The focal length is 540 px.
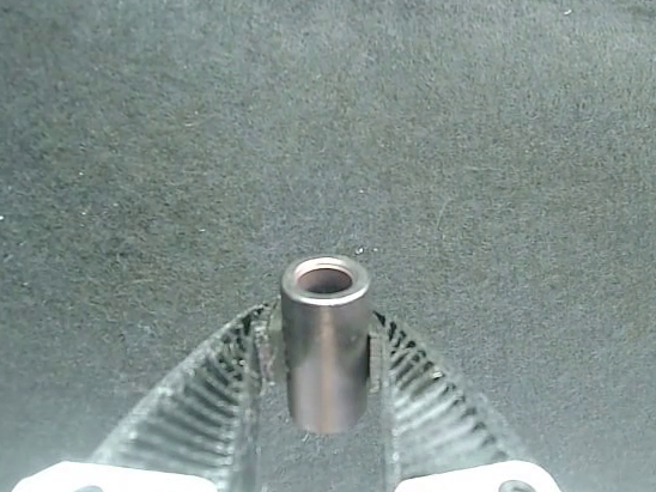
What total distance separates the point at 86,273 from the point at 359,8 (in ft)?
0.40

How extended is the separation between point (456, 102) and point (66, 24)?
127mm

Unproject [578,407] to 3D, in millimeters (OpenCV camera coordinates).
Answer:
(94, 60, 205)

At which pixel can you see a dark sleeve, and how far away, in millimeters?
[323,358], 114 millimeters

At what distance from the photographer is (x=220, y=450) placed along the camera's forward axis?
8.9 cm

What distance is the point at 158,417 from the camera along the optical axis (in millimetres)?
91

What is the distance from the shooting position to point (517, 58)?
19.8cm

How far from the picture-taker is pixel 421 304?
189 millimetres

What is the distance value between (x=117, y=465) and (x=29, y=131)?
0.374 feet

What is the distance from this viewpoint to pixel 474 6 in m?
0.19

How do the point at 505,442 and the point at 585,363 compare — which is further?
the point at 585,363

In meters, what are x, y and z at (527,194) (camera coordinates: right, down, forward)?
(0.073, -0.019, 0.200)

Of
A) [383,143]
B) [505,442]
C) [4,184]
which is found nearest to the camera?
[505,442]

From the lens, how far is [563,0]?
20.3 centimetres

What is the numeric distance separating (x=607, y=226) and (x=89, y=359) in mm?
187

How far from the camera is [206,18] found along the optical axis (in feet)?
0.56

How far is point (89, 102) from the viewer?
162 millimetres

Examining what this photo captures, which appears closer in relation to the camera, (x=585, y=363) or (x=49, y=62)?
(x=49, y=62)
